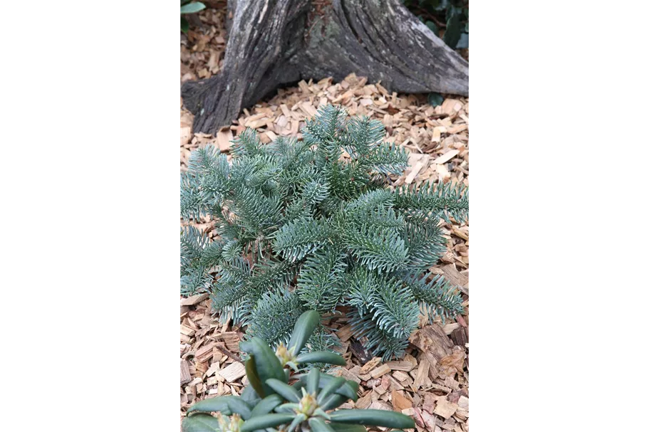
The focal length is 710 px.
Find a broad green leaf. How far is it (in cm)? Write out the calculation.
Position in the image: (266, 364)
Edge pixels: (254, 337), (274, 392)
Size in the image = sqrt((274 - 254)^2 + (392 - 337)^2) = 59 px
Actual size ≈ 6.2 cm
Depth = focal length * actual size / size in the image = 710 * 6.2 / 59 = 74.6 cm
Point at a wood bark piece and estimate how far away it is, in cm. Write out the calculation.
Position in the image: (432, 346)
Edge pixels: (427, 325), (438, 373)
Size in the image = sqrt((438 - 427)^2 + (373 - 325)^2) = 49 px
Actual size ≈ 7.2 cm
Depth = focal length * actual size / size in the image = 710 * 7.2 / 49 = 104.3 cm
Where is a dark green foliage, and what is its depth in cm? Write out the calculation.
Position in the image: (319, 233)
Edge pixels: (180, 206), (439, 257)
Size in the image = sqrt((439 - 180)^2 + (257 - 206)^2) = 264 px
Actual size ≈ 38.4 cm
Depth = focal length * actual size / size in the image = 710 * 38.4 / 264 = 103.3 cm
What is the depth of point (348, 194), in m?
1.100
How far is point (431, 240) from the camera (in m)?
1.020
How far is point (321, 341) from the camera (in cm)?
96.3
